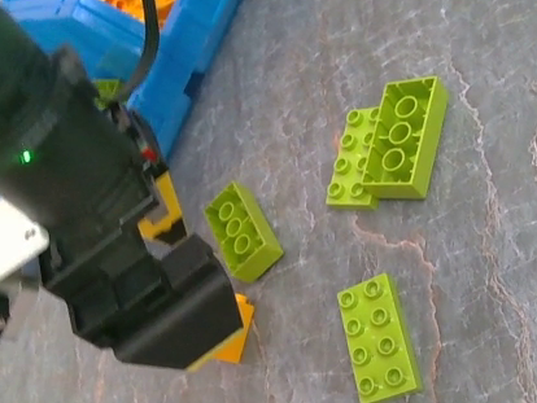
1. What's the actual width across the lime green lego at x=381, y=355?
Approximately 3.3 centimetres.
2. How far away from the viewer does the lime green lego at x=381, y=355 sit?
That's 25.9 centimetres.
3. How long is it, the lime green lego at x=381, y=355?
It's 6.3 centimetres long.
